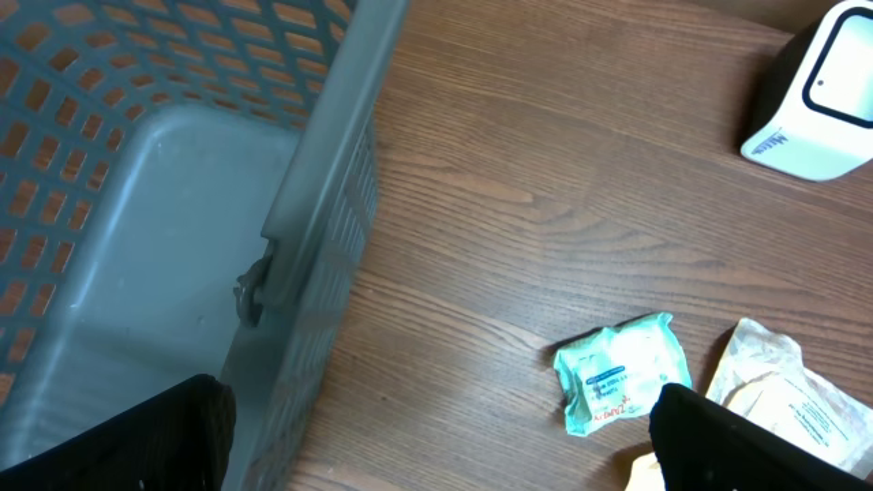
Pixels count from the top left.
If you swept your gaze across the photo from one side edge to the other, which edge, right or left, should you start from to reach the grey basket seen at (171,94) as early as possible?
[a] right [b] left
[b]

Should a person facing the camera turn right to look at the grey basket seen at (171,94)?
[a] no [b] yes
[b]

Sorting detections by x ascending, would the packet seen at (617,366) come after or before an object sitting exactly at the image centre?
[a] before [b] after
[b]

